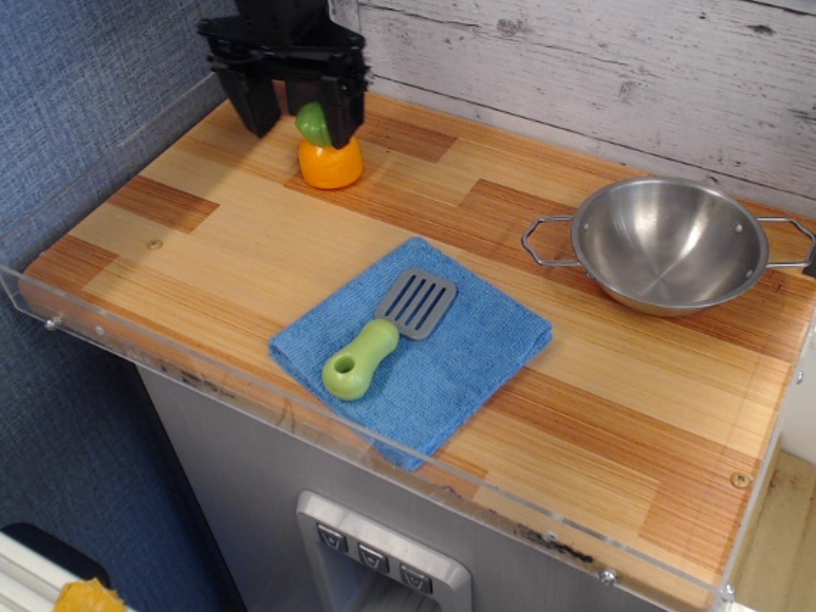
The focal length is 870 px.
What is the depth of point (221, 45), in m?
0.490
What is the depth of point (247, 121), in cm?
51.1
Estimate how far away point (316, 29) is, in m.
0.469
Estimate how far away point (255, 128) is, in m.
0.514
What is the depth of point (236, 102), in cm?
50.2
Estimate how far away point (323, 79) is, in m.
0.464
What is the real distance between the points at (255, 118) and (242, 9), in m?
0.074
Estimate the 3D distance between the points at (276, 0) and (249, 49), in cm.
6.3
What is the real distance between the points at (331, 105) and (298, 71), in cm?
2.7
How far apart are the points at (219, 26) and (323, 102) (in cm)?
7.4
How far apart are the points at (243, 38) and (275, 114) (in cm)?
6.6
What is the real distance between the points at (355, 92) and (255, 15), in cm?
6.6
